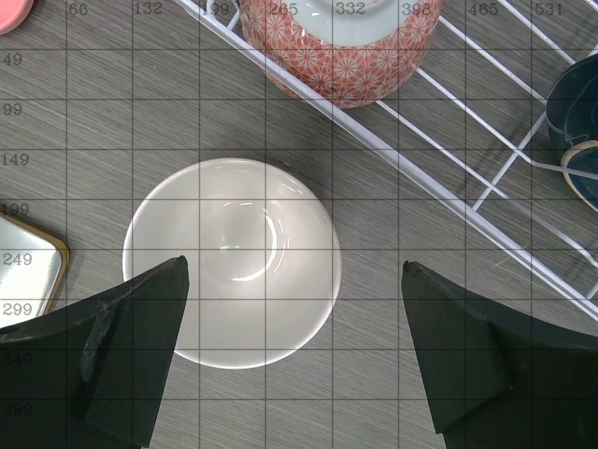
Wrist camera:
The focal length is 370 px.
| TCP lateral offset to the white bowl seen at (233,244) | 4 centimetres left |
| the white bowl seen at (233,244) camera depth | 25 centimetres |
